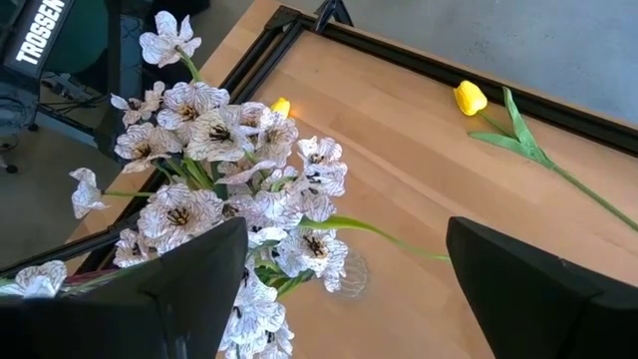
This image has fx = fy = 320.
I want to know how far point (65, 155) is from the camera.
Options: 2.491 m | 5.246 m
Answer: 2.491 m
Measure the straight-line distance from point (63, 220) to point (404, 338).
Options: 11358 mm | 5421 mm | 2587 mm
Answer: 2587 mm
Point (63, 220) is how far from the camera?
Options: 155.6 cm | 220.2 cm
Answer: 220.2 cm
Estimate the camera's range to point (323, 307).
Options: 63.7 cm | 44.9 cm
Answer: 44.9 cm
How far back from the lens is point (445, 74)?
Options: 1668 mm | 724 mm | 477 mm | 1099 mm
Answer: 477 mm
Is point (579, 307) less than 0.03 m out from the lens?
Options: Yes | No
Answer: No
